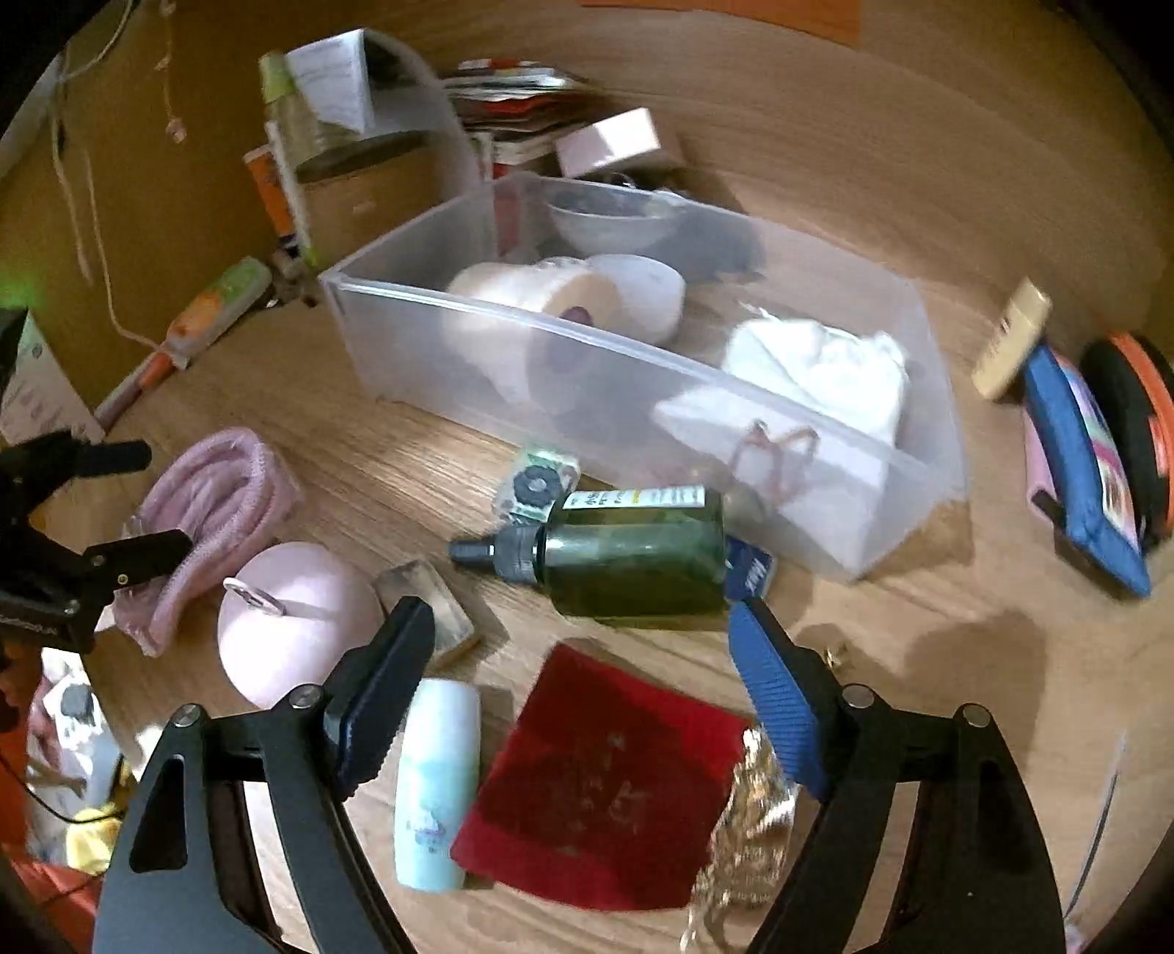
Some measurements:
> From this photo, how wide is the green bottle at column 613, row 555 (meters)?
0.039
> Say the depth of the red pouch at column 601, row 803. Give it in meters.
0.108
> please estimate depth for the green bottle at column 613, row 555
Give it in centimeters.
12.8
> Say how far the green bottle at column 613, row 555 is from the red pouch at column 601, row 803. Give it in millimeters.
75
